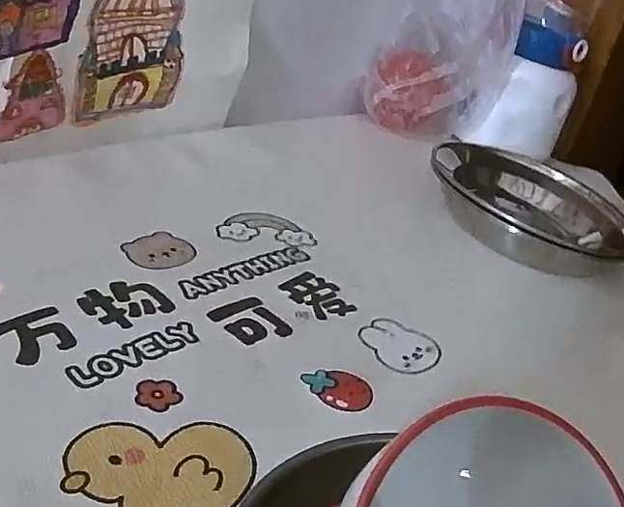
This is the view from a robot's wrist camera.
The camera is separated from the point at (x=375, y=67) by 0.65 meters.
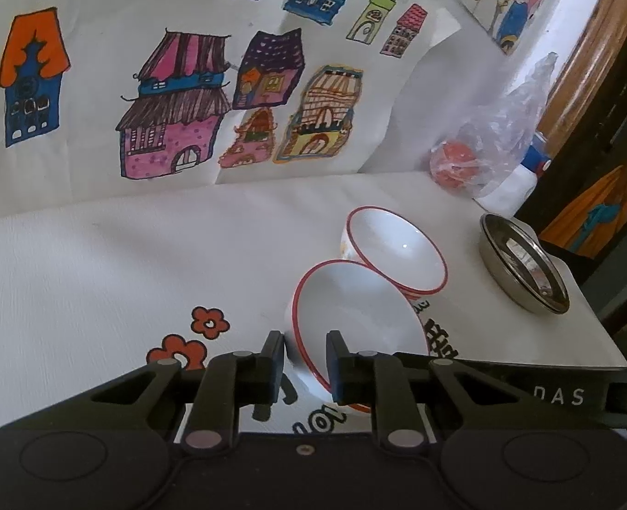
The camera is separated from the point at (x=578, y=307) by 0.44 meters.
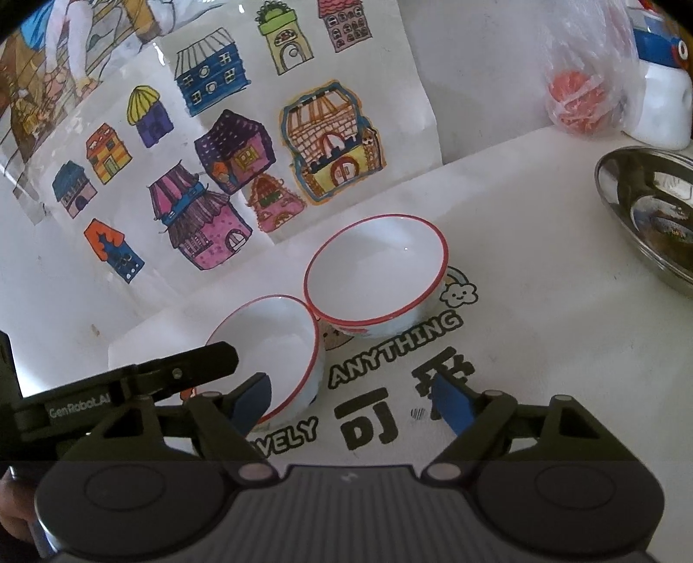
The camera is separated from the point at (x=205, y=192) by 0.26 meters.
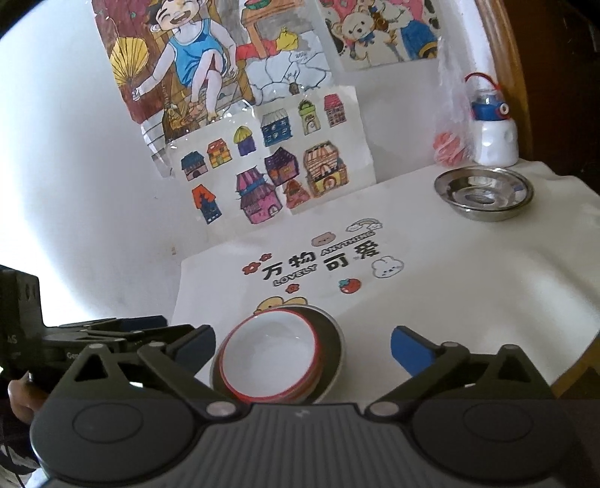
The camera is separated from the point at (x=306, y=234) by 0.49 meters.
